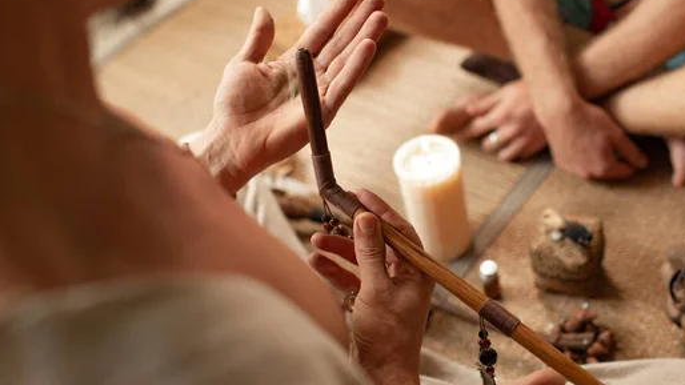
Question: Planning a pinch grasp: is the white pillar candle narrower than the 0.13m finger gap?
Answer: yes

